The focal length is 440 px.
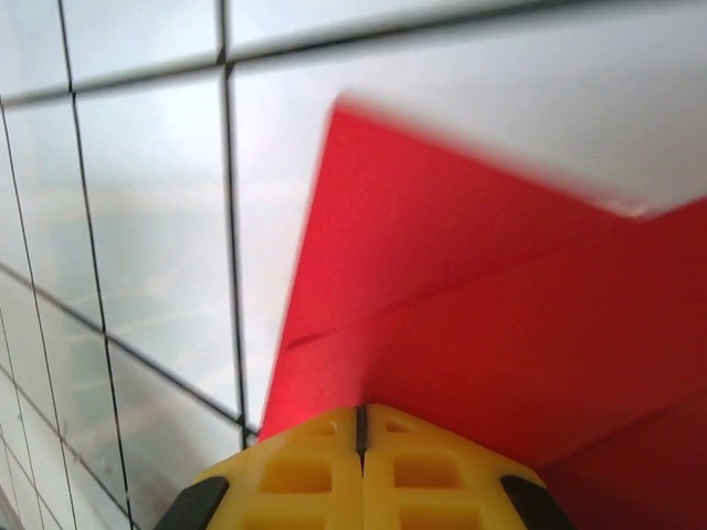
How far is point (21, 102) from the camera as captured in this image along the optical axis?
0.205 metres

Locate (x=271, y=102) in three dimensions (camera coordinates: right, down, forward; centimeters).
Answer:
(-1.8, -3.7, 9.7)

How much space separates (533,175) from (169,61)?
10.4 cm

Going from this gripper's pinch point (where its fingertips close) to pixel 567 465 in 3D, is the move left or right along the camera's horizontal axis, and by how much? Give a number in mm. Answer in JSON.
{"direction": "right", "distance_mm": 31}

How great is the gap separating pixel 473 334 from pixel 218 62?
8.8 centimetres

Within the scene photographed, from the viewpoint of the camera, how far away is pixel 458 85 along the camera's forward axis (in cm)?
6.9

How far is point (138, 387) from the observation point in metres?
0.178

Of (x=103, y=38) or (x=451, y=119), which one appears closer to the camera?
(x=451, y=119)

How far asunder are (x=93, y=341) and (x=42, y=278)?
67mm

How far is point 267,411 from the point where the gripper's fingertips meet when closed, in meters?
0.035

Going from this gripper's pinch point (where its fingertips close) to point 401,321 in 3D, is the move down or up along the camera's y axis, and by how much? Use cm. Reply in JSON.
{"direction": "up", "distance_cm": 2.5}

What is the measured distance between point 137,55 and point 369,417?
0.406ft

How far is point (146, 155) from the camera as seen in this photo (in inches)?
5.41

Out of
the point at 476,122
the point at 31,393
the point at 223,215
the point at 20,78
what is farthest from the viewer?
the point at 31,393

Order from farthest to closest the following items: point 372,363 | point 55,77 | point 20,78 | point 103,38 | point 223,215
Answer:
point 20,78
point 55,77
point 103,38
point 223,215
point 372,363

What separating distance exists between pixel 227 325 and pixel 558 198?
0.095m

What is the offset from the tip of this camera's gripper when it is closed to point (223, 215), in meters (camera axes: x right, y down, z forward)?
(-0.037, -0.049, 0.023)

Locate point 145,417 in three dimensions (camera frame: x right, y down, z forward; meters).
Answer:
(-0.086, 0.061, 0.180)

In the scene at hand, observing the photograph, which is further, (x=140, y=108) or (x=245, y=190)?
(x=140, y=108)

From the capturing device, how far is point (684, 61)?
0.051m

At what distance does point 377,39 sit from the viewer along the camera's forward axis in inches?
3.02

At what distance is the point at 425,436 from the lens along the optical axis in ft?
0.244

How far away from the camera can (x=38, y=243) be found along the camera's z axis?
0.755ft

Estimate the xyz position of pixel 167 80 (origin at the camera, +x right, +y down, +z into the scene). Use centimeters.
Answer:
(-5.2, -5.3, 12.2)

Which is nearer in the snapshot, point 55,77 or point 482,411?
point 482,411

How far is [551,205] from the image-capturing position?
0.207 ft

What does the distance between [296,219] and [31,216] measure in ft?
0.672
